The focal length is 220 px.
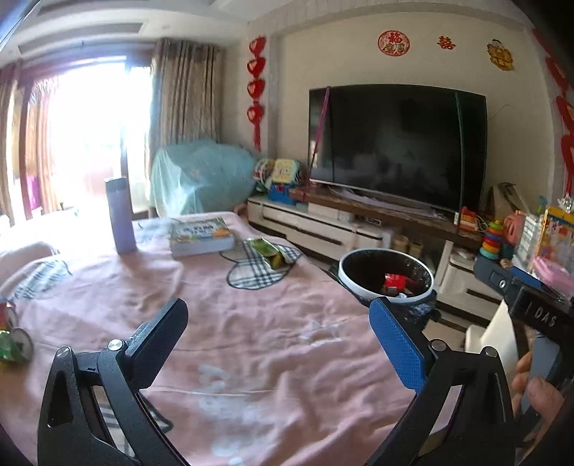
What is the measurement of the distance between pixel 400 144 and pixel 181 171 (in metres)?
1.700

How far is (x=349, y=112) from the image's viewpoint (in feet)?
4.100

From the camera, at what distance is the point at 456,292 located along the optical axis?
824mm

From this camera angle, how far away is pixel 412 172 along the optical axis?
1.085 m

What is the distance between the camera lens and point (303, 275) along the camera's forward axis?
42.0 centimetres

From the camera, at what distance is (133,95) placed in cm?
174.6

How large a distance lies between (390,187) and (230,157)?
137.0 centimetres

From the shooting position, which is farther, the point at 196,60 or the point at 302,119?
the point at 196,60

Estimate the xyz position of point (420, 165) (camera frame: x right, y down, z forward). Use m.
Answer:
(0.829, -0.405, 1.030)

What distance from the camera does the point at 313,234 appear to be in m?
1.449

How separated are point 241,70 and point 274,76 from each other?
24.53 inches

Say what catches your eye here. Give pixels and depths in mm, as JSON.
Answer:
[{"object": "purple bottle", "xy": [120, 214], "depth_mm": 456}, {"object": "green snack wrapper", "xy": [270, 253], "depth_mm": 453}, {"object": "book", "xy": [201, 237], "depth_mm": 523}, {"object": "pink-covered bench", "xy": [251, 322], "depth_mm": 305}]

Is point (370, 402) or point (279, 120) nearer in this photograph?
point (370, 402)

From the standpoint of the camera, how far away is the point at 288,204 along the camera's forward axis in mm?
1650

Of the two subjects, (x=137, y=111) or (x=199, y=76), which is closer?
(x=137, y=111)

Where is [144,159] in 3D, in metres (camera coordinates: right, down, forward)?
(-1.456, -0.838, 2.018)

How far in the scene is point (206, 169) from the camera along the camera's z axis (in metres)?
1.796

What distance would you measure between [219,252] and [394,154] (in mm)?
1174
